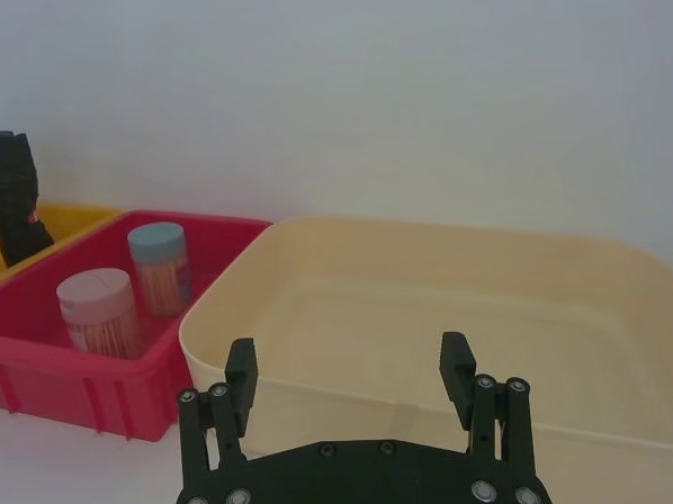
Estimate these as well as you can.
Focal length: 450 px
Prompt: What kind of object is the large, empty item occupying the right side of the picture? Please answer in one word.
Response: Tub

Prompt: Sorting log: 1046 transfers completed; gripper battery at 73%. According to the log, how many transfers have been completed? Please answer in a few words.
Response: 1046 transfers

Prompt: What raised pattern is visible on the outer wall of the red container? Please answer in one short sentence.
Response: The outer wall has raised vertical ribs.

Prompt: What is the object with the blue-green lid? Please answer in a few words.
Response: A jar of thin sticks

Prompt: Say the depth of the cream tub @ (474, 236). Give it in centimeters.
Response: 43.9 centimetres

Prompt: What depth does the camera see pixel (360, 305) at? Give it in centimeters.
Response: 45.3 centimetres

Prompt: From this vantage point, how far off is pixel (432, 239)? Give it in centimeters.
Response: 44.8 centimetres

